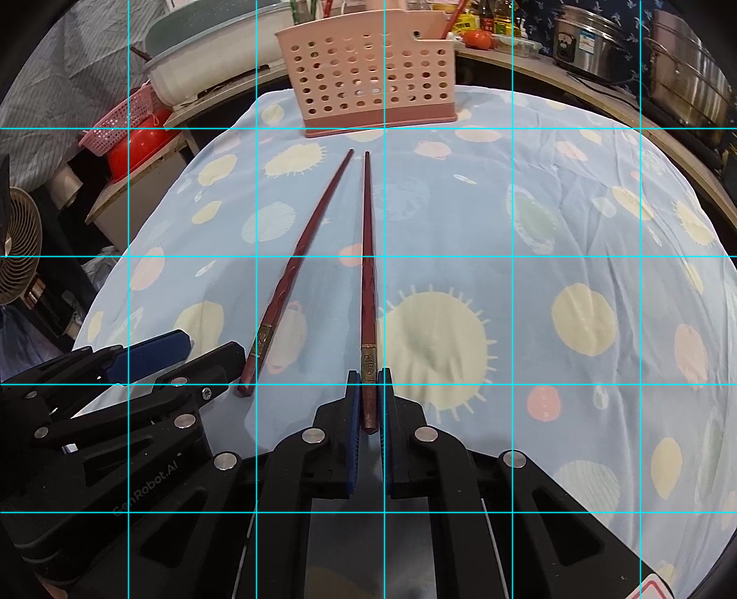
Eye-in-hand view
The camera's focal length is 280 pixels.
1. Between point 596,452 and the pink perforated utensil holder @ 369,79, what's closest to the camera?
Point 596,452.
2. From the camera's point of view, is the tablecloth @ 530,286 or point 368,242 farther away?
Point 368,242.
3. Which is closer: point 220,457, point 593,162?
Point 220,457.
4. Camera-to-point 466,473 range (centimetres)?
About 6.1cm.
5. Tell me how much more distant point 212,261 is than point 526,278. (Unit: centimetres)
About 4.5cm.
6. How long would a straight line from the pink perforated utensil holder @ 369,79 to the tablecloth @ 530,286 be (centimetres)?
About 26.3cm.
